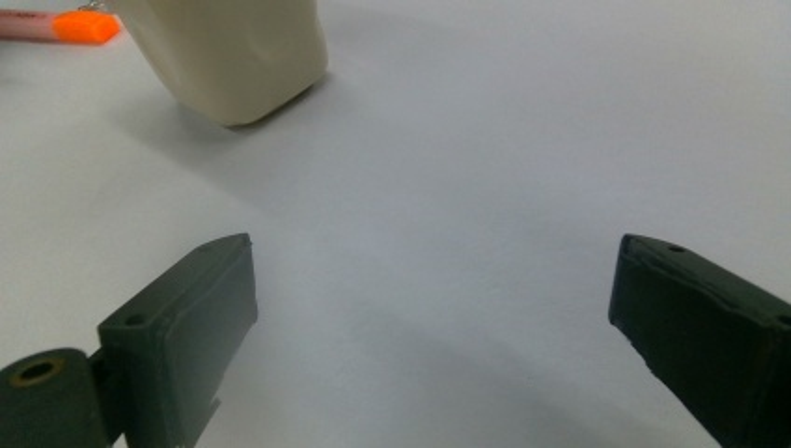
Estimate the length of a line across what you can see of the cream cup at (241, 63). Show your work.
Real span ≈ 9.2 cm
Edges: (150, 63), (327, 63)
Apparent span = 327 − 150 = 177 px
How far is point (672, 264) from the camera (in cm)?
7.7
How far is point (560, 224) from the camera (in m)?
0.162
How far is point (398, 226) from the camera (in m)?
0.170
